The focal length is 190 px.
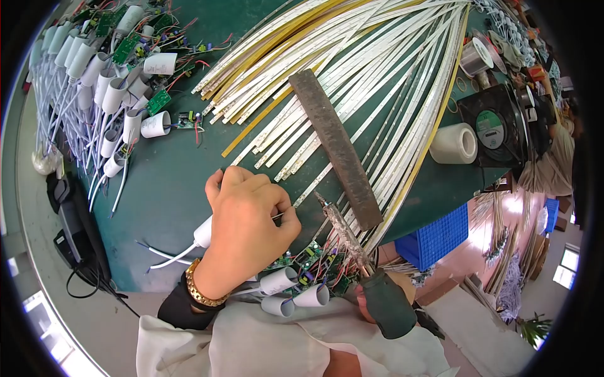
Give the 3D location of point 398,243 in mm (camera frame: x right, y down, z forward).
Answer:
(609, 348, 955)

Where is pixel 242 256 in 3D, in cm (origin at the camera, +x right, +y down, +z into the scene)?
(-4.5, 6.6, 16.1)

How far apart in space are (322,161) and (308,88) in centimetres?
9.0

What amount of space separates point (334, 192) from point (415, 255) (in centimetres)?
87.0

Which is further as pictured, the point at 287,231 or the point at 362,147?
the point at 362,147

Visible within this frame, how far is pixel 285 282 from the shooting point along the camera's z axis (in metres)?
0.211

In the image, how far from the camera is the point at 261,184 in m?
0.197

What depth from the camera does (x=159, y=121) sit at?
199mm

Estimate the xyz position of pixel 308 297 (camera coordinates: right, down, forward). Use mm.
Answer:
(18, 140, 204)

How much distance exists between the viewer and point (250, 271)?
0.553ft

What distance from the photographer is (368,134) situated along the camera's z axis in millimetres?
230

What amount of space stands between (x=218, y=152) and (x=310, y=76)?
14.5cm

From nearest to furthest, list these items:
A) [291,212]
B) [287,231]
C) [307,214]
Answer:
[287,231] < [291,212] < [307,214]

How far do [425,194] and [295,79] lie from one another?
24.1 centimetres

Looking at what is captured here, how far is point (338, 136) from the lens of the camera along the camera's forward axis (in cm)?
21.0

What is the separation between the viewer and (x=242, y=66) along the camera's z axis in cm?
20.9

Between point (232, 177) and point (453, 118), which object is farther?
point (453, 118)

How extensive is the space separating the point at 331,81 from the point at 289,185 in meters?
0.145

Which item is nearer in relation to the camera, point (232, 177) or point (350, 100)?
point (232, 177)

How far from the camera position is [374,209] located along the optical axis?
215 millimetres

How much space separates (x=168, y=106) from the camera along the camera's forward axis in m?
0.225

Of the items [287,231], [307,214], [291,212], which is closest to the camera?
[287,231]

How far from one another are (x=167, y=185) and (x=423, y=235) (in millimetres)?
965
